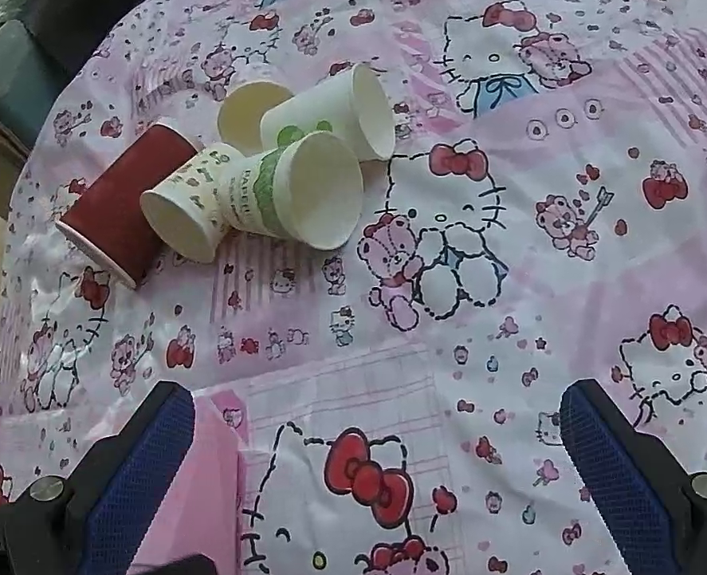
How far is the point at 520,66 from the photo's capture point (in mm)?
336

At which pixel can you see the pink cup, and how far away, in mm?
(207, 486), 243 mm

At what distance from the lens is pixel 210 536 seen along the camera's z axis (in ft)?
0.74

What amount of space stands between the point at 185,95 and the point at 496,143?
0.37 m

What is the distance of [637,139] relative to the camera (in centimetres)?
26.3

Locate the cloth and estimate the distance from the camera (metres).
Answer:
(635, 198), 0.252 metres

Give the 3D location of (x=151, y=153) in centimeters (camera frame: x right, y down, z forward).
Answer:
(-16.4, -10.5, 36.2)

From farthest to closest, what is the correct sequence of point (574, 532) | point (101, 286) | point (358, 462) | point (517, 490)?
point (101, 286) > point (358, 462) > point (517, 490) > point (574, 532)

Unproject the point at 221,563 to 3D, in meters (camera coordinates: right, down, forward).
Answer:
(-0.070, 0.145, 0.222)

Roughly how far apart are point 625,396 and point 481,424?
0.242ft

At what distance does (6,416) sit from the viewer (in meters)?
0.37

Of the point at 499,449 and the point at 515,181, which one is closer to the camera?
the point at 499,449

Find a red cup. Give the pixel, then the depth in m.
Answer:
(119, 207), 0.338 m

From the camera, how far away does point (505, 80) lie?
1.102 ft

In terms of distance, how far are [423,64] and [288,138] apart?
14.5 centimetres

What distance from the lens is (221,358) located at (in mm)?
317

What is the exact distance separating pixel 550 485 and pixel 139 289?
1.109ft

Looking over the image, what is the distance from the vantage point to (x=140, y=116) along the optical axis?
530 millimetres

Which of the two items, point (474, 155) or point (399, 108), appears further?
point (399, 108)

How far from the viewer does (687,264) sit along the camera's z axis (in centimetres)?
22.1
